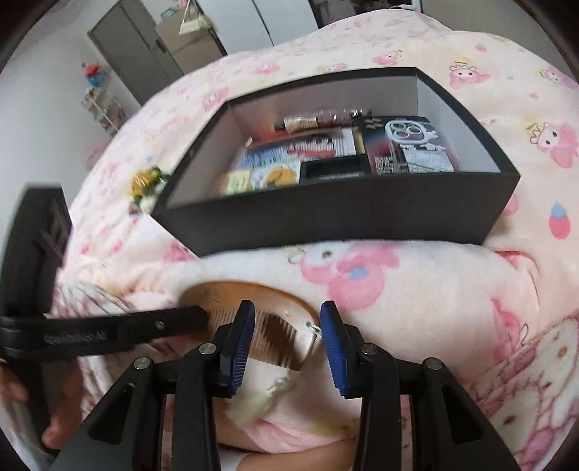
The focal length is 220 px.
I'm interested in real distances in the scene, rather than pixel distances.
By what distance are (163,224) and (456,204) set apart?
241 millimetres

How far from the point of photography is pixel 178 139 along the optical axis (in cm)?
47.8

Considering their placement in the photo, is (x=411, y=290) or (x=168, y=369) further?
(x=411, y=290)

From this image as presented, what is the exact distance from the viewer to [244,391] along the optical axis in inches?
4.86

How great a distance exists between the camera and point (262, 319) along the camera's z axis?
138 millimetres

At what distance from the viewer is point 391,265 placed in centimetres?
12.8

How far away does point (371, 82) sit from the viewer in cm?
24.0

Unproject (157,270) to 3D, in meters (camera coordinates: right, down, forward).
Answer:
(-0.170, 0.043, 0.251)

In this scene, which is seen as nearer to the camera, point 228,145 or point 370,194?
point 370,194

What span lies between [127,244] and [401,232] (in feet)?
1.311

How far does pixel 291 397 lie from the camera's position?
0.118 m

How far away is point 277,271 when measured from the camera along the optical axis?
16.3 cm

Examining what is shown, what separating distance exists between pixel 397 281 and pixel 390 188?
0.178 feet

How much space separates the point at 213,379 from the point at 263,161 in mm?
256

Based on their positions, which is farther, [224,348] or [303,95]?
[303,95]

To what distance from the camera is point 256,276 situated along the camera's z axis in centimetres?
17.0

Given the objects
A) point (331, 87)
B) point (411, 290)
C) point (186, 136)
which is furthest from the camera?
point (186, 136)

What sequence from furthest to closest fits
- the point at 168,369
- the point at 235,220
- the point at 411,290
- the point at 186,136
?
the point at 186,136, the point at 235,220, the point at 411,290, the point at 168,369

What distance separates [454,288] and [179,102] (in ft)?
3.153

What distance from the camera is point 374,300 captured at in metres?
0.120

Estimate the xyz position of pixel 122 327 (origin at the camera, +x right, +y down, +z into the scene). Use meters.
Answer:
(-0.093, 0.049, 0.091)

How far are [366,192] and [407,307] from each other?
0.070m

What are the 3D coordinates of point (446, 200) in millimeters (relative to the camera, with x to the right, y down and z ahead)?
(95, -23, 111)
